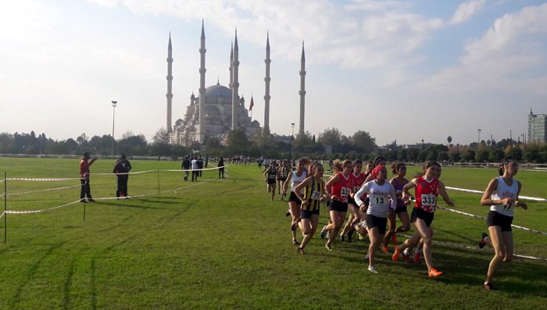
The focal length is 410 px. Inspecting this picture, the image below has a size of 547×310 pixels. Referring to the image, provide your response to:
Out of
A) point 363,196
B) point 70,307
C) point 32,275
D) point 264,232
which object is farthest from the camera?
point 264,232

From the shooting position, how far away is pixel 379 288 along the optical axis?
584cm

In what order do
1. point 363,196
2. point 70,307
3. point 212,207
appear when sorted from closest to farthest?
point 70,307, point 363,196, point 212,207

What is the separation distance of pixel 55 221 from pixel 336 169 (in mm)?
7505

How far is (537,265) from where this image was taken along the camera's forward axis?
7059 millimetres

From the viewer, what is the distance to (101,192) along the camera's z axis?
19.1m

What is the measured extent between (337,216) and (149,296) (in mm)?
3846

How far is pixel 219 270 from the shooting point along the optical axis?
657 cm

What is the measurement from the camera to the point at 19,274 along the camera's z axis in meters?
6.19

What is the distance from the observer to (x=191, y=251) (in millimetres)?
7746

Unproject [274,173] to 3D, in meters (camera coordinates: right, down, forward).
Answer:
(0.05, 0.76, 16.86)

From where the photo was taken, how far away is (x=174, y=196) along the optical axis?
17500 mm

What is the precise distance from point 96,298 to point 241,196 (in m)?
12.7

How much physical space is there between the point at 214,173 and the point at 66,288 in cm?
3062

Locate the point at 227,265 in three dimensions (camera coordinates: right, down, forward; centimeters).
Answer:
(-77, 183, 683)

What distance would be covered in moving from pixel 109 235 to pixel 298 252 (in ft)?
14.1

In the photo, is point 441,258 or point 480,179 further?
point 480,179

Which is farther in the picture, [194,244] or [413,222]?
[194,244]

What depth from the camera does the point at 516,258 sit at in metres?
7.57

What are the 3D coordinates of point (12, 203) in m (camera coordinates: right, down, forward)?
(-8.97, 1.67, 14.27)

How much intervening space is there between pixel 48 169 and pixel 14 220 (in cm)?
2981

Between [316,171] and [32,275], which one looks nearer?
[32,275]

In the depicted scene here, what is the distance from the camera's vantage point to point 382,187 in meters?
6.90
